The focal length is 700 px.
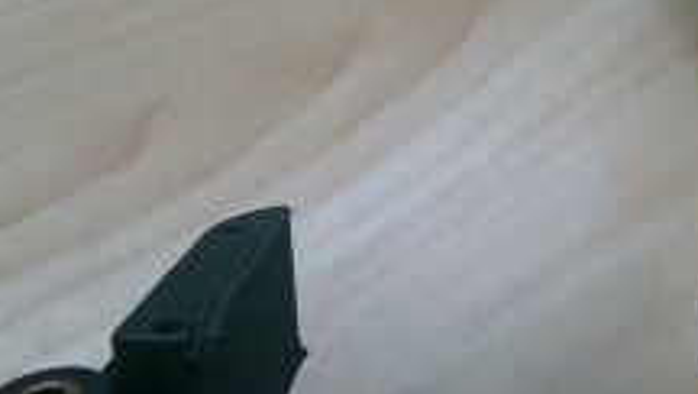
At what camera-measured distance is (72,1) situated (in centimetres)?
19.0

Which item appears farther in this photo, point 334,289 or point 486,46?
point 486,46

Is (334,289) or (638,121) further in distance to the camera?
(638,121)

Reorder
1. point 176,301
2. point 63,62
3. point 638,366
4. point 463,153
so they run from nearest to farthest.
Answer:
point 176,301, point 638,366, point 463,153, point 63,62

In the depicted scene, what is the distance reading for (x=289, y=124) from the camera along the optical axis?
0.522 ft

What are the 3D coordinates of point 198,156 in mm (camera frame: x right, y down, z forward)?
(-31, -8, 155)

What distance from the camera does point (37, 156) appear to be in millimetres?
159

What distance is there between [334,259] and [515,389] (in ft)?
0.139

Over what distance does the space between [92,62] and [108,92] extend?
0.011 m

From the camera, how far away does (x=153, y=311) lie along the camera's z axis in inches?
2.98

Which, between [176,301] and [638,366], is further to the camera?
[638,366]

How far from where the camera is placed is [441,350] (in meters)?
0.124

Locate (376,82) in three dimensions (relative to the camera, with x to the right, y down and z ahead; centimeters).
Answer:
(0.7, -2.6, 16.5)

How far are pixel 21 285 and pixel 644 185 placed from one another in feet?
0.408

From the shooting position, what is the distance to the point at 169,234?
14.4 cm

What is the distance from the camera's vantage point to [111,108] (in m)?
0.166

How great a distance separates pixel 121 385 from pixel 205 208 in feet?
0.252

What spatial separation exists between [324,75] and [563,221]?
0.066 m

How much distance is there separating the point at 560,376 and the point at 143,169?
9.5 cm

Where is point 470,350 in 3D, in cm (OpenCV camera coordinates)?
(2.2, 2.8, 12.3)

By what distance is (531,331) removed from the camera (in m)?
0.124

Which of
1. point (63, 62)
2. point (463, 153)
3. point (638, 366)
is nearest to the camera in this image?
point (638, 366)

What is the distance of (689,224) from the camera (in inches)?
5.32
